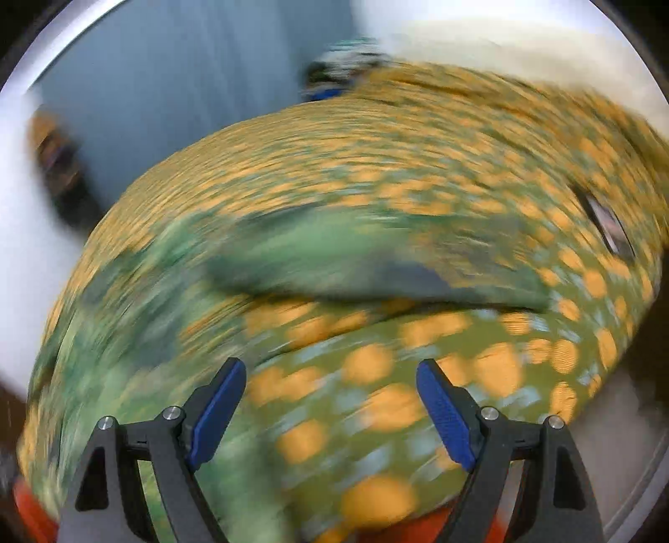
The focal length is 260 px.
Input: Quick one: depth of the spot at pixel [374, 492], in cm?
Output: About 14.4 cm from the camera.
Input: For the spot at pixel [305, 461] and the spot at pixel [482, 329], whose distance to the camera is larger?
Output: The spot at pixel [482, 329] sits farther back.
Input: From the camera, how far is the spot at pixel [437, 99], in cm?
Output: The depth is 71.2 cm.
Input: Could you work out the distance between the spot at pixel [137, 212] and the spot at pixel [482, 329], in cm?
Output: I get 113.5 cm.
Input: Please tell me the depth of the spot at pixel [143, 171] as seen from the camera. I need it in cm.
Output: It's 183.0 cm away.
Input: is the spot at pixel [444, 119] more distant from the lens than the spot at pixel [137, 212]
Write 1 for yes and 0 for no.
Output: 0
